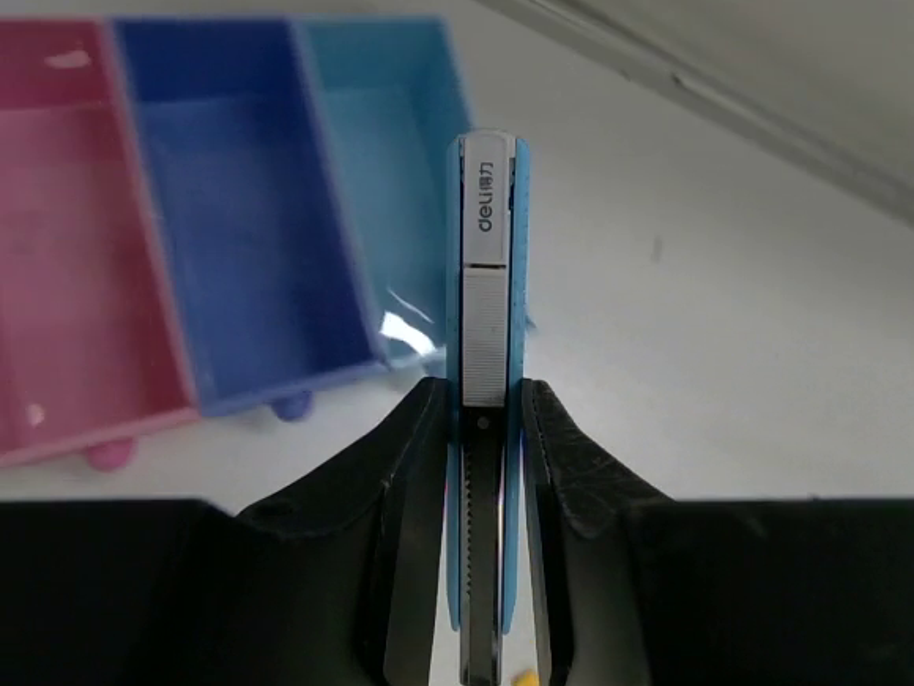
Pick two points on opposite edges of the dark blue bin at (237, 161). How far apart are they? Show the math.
True size ~ 17.8 cm
Opposite edges: (205, 22), (297, 415)
Size in pixels = sqrt((297 - 205)**2 + (415 - 22)**2) = 404 px
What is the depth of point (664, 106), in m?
0.453
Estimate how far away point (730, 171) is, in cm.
46.7
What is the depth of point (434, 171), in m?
0.359
